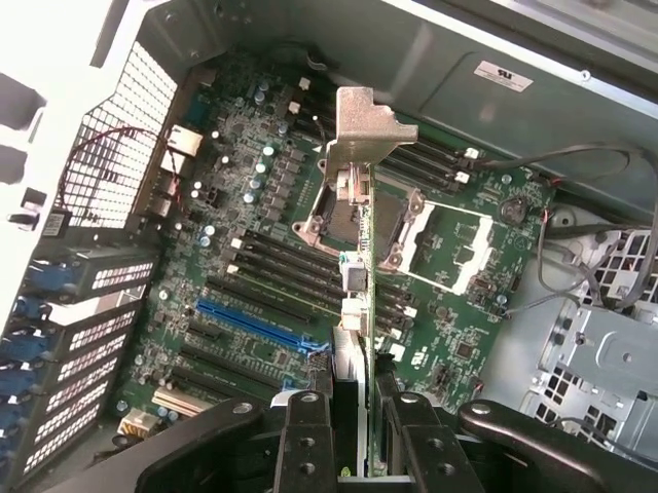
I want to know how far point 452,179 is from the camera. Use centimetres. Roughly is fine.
33 cm
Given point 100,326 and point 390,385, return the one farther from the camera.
Point 100,326
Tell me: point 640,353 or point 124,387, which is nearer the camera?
Point 640,353
